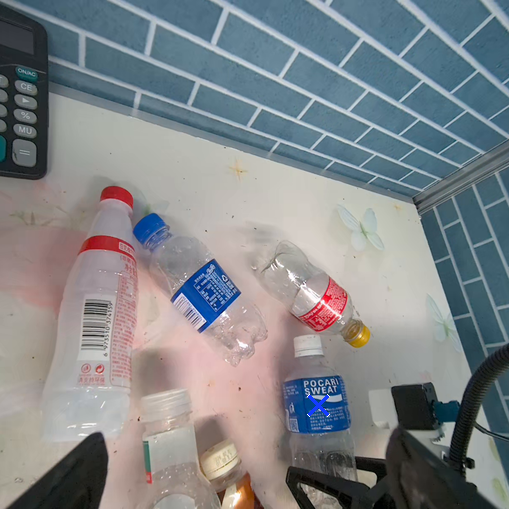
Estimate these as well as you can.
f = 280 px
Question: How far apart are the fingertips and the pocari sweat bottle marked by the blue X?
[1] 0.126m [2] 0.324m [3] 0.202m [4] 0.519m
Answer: 3

